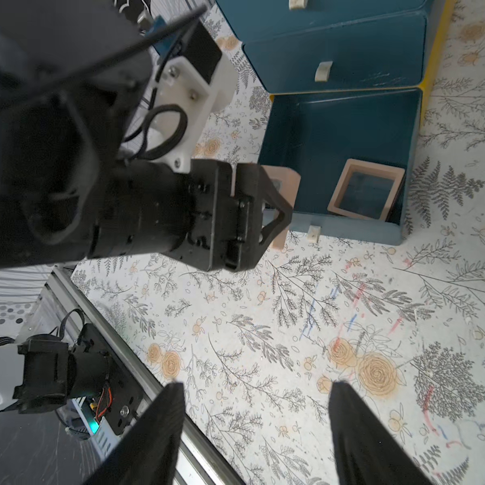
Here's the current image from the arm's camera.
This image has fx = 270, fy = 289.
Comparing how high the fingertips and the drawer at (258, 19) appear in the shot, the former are lower.
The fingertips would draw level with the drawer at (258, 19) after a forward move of 10.5 inches.
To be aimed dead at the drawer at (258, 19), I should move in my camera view up.
